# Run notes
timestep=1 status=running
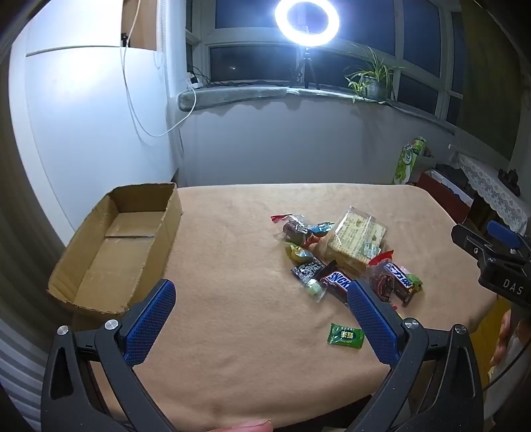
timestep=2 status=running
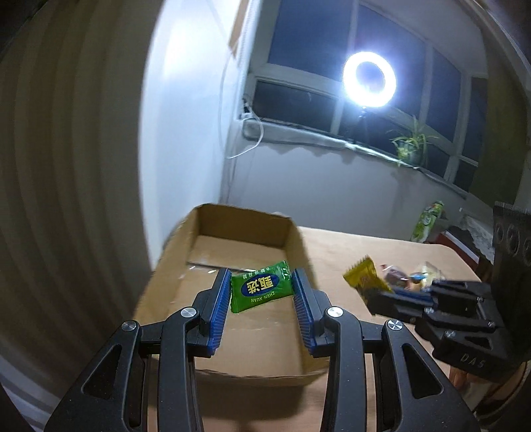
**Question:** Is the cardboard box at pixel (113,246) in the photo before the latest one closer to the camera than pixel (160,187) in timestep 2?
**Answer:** nope

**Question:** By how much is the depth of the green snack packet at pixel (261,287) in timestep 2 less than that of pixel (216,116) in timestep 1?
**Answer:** 0.604 m

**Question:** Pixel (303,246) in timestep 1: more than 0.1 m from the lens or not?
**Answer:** yep

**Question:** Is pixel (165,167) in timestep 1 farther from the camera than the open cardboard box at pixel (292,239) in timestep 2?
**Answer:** yep

